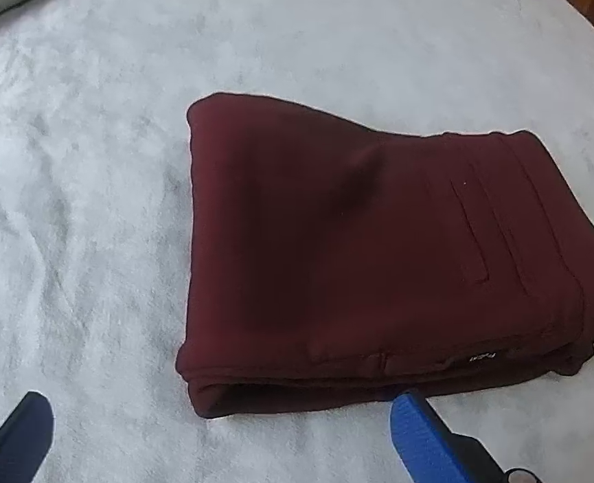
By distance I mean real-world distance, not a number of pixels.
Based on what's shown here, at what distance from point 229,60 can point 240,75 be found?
0.117ft

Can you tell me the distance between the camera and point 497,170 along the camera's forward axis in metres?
0.289

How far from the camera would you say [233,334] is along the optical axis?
189 millimetres

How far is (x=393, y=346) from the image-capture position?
0.199 m

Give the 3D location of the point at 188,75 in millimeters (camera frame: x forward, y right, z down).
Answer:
(416, -109, -178)

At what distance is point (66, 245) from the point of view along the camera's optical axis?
27.5 centimetres

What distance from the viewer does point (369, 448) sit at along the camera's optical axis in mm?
217

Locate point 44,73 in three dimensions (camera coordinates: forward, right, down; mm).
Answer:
(402, -282, -204)

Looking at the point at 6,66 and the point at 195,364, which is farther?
the point at 6,66

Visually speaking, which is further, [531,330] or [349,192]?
[349,192]

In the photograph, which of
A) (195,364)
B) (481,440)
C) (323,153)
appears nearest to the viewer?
(195,364)

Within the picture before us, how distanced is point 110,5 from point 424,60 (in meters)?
0.443

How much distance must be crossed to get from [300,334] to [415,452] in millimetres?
102

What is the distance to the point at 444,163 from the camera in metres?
0.290

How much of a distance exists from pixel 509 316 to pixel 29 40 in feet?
2.011

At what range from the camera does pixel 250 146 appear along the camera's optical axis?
25.6cm

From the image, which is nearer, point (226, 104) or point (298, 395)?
point (298, 395)

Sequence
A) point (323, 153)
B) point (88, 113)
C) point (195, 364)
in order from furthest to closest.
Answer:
point (88, 113) → point (323, 153) → point (195, 364)

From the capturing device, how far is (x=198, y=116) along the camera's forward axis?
285 mm

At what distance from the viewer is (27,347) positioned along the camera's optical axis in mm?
230

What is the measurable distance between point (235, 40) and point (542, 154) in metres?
0.358

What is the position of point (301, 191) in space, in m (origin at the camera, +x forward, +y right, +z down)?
(0.248, 0.003, -0.029)

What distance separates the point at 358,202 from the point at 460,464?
0.192 meters
